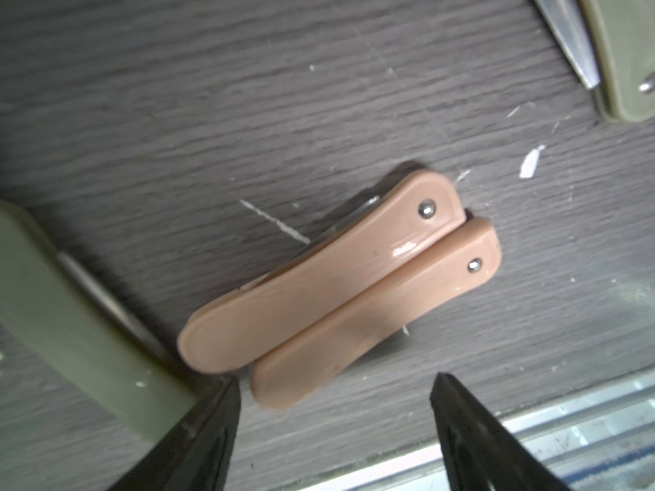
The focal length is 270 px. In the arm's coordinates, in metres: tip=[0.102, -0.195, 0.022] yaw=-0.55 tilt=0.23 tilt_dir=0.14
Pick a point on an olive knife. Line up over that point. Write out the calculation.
Olive knife: pixel (59, 306)
Where the gripper would land: (329, 381)
Error right in the image ≈ -0.077 m
Error up in the image ≈ 0.036 m
Image right, in the arm's axes = (cos(yaw), sin(yaw)) = (cos(-0.55), sin(-0.55)) = (0.853, -0.523)
Image up, in the arm's axes = (-sin(yaw), cos(yaw)) = (0.523, 0.853)
Move = error right · image right + error up · image up = -0.077 · (0.853, -0.523) + 0.036 · (0.523, 0.853) = (-0.047, 0.071) m
New position = tip + move = (0.102, -0.195) + (-0.047, 0.071) = (0.055, -0.124) m
Distance to move = √((-0.047)² + 0.071²) = 0.085 m
Lined up to begin with (within 0.02 m)? 0.085 ≥ 0.02, so no
